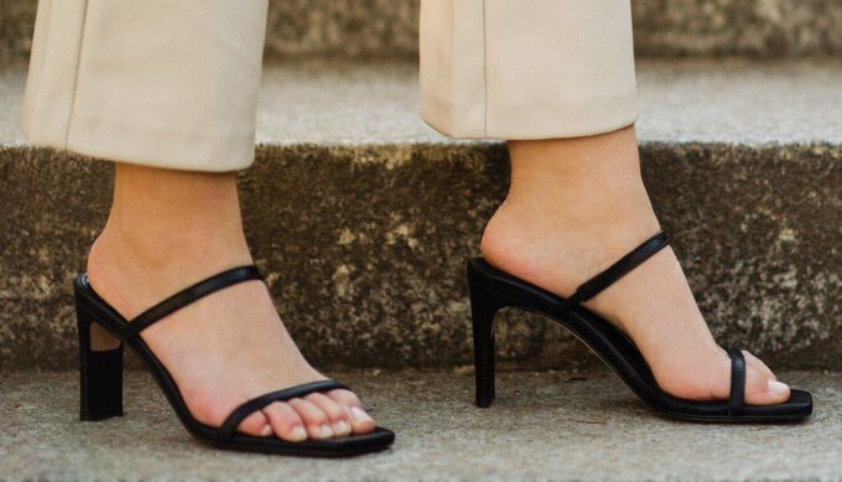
### Give the depth of the sandal strap located at (191,296) relative to the camera. Reply in plain English.
The sandal strap located at (191,296) sits 107.3 cm from the camera.

### Using depth, how far is the square toe sandal located at (607,343) from the sandal strap located at (191,296)? Reply in plain English.
In the real scene, the square toe sandal located at (607,343) and the sandal strap located at (191,296) are separated by 26.8 cm, point to point.

### The square toe sandal located at (607,343) is how far from the camera? Reply in plain English.
The distance from the camera to the square toe sandal located at (607,343) is 114.2 cm.

### Not the pixel distance, the real one: how far is the spot at pixel (121,305) from the spot at pixel (235,156)? Reply in plain English.
The distance from the spot at pixel (121,305) to the spot at pixel (235,156) is 12.2 cm.

### Tell me the distance between the camera and the spot at pixel (121,305). Reply in plain English.
Along the camera's viewing axis, the spot at pixel (121,305) is 109.2 cm out.

### distance camera the spot at pixel (201,127)
Reply in plain English.
The depth of the spot at pixel (201,127) is 103.5 cm.

### I want to know how far the spot at pixel (201,127) is from the spot at pixel (536,57). Reply in plain English.
From the spot at pixel (201,127) to the spot at pixel (536,57) it is 21.5 cm.

